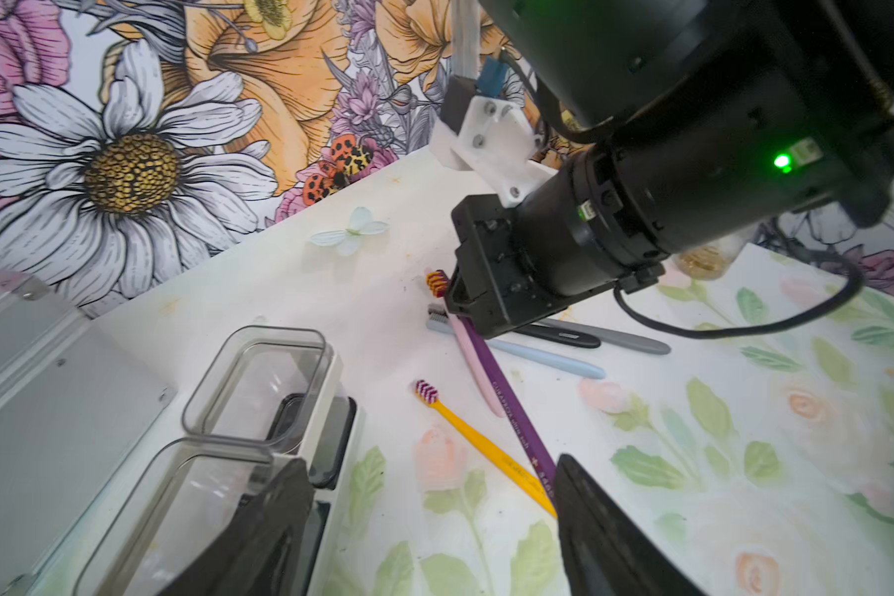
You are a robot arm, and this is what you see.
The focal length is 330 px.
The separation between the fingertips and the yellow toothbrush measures 218 mm.
